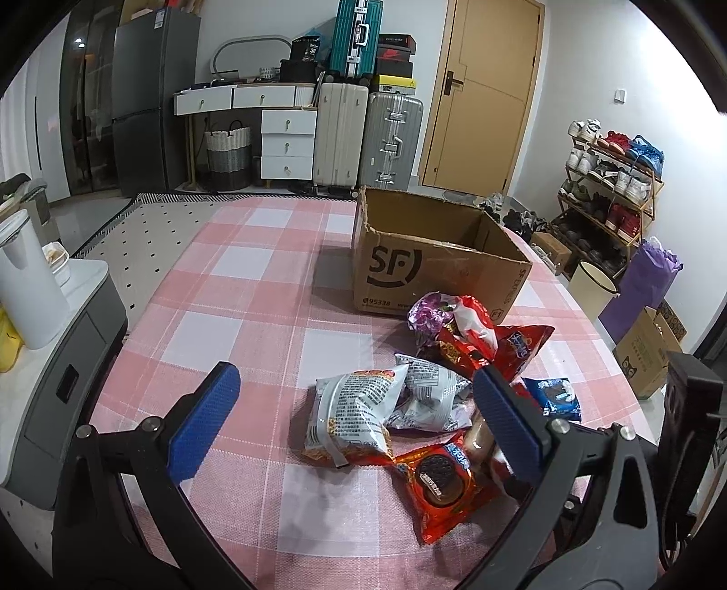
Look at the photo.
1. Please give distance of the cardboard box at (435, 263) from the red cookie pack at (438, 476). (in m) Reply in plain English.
The estimated distance from the red cookie pack at (438, 476) to the cardboard box at (435, 263) is 0.201 meters.
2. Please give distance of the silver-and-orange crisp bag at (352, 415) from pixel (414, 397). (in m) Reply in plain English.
The estimated distance from pixel (414, 397) to the silver-and-orange crisp bag at (352, 415) is 0.061 meters.
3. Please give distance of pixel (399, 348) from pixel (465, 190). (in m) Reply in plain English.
The estimated distance from pixel (465, 190) to pixel (399, 348) is 2.454 meters.
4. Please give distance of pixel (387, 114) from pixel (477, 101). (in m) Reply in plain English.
The estimated distance from pixel (477, 101) to pixel (387, 114) is 1.020 meters.
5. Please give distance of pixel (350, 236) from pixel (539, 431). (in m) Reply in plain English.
The estimated distance from pixel (539, 431) to pixel (350, 236) is 0.437 meters.
